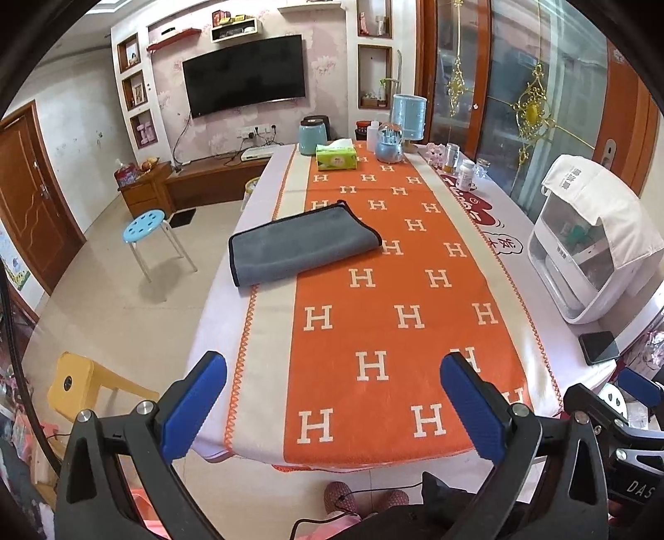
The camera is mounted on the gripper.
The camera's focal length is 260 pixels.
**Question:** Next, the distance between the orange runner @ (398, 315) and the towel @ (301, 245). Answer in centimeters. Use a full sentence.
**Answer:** In the real scene, the orange runner @ (398, 315) and the towel @ (301, 245) are separated by 24.6 cm, point to point.

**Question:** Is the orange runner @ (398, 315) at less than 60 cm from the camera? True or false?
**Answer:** true

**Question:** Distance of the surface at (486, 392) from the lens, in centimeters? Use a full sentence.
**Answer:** The surface at (486, 392) appears at a camera distance of 7.2 cm.

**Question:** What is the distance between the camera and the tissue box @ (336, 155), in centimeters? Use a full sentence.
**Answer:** Measured from the camera, the tissue box @ (336, 155) is 78.2 cm away.

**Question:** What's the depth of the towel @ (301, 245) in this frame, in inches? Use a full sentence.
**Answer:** Along the camera's viewing axis, the towel @ (301, 245) is 20.7 in out.

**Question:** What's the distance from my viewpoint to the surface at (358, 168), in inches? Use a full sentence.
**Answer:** Along the camera's viewing axis, the surface at (358, 168) is 32.7 in out.

